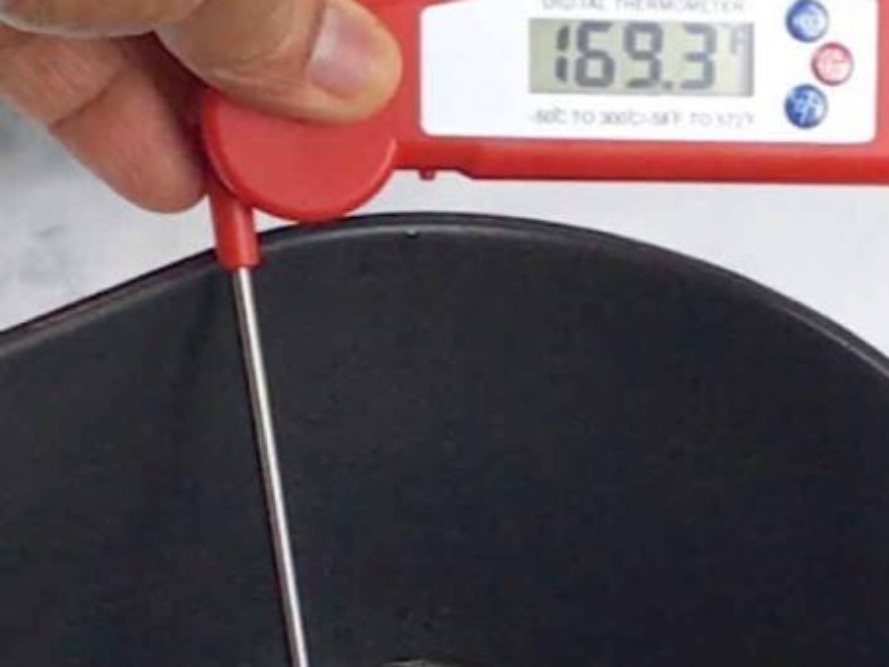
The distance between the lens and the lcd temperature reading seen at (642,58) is 73 cm.
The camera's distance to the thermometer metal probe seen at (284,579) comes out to 78 cm.
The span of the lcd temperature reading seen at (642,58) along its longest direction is 3 cm.
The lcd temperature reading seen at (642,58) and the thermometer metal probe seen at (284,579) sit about 11 cm from each other.
